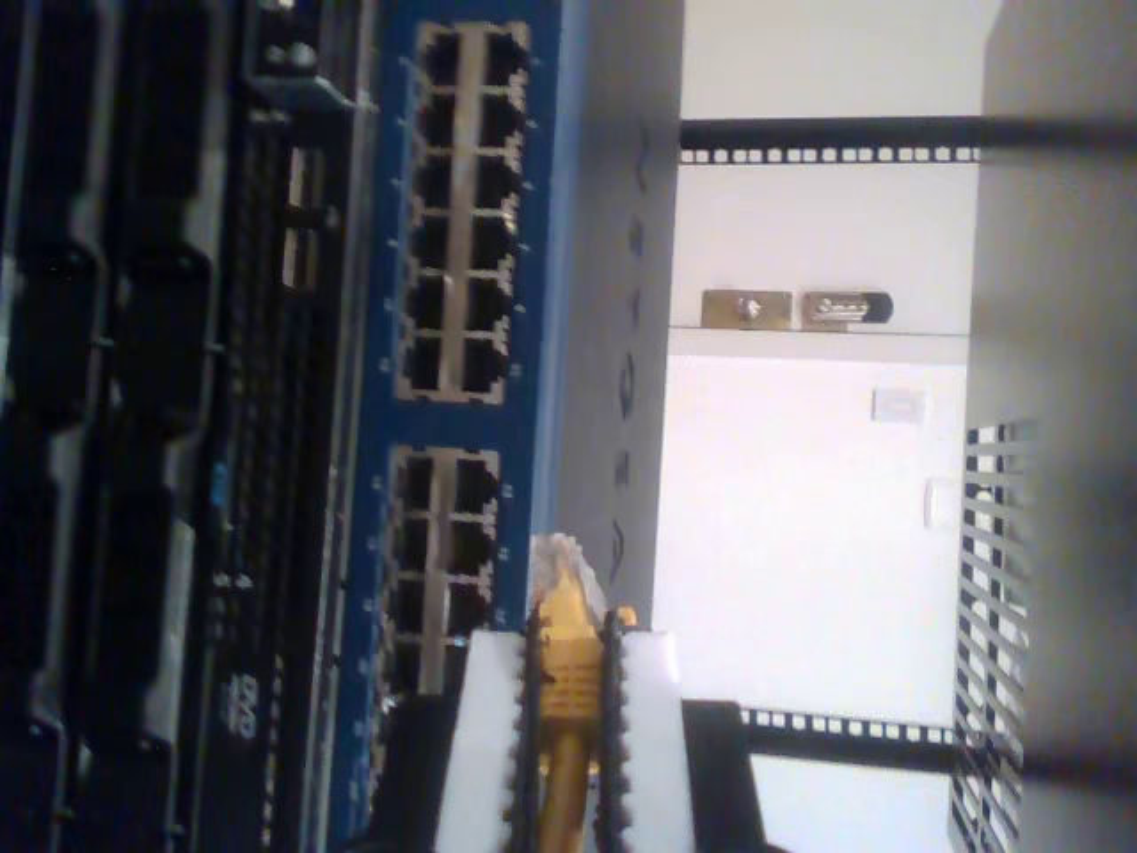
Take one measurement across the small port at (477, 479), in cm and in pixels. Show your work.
Actual size: about 1.2 cm
Edge pixels: (477, 459), (477, 512)
Size in the image = 512 - 459 = 53 px
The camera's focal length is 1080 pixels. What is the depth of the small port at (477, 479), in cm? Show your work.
Distance from the camera = focal length * actual size / size in the image = 1080 * 1.2 / 53 = 24.5 cm
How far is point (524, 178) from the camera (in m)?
0.253
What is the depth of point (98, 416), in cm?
25.2
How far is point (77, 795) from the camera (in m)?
0.249
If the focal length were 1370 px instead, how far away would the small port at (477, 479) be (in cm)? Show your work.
Distance from the camera = focal length * actual size / size in the image = 1370 * 1.2 / 53 = 31.0 cm
